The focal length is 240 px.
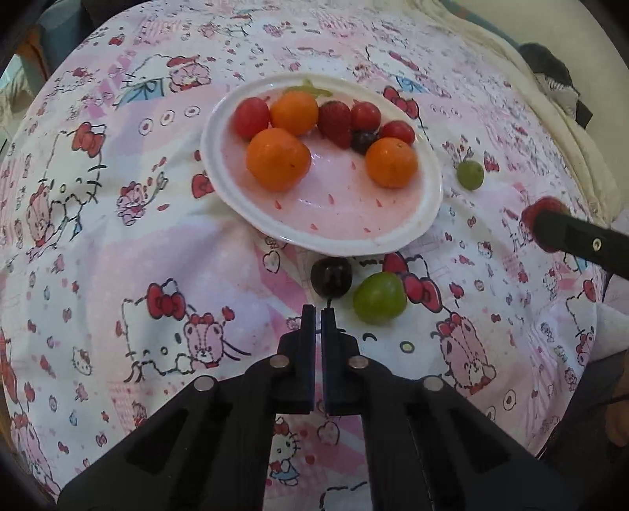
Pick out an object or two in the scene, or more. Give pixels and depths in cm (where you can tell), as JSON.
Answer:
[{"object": "white plate", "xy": [220, 165], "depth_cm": 14.5}, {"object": "dark cherry", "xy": [331, 276], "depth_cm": 14.0}, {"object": "red strawberry", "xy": [542, 205]}, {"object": "green grape", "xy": [379, 298], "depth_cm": 13.1}]

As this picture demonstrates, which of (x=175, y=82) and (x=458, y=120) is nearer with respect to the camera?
(x=175, y=82)

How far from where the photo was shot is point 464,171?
8.27 inches

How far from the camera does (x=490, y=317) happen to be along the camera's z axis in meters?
0.150

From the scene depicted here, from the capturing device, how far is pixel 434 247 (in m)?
0.180

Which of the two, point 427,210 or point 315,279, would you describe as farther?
point 427,210

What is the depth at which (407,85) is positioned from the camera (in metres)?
0.250

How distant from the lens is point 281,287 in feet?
0.467

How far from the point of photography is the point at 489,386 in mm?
119

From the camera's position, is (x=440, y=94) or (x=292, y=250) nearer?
(x=292, y=250)

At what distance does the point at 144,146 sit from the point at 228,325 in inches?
6.28

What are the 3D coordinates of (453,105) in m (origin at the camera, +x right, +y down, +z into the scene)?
(0.194, -0.207, 0.256)

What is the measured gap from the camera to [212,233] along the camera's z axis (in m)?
0.136

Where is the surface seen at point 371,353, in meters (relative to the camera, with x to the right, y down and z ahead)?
(0.032, 0.058, 0.129)

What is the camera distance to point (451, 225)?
7.52 inches

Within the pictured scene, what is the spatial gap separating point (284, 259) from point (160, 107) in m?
0.180

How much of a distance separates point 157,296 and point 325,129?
180 mm

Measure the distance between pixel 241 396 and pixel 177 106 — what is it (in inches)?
8.74
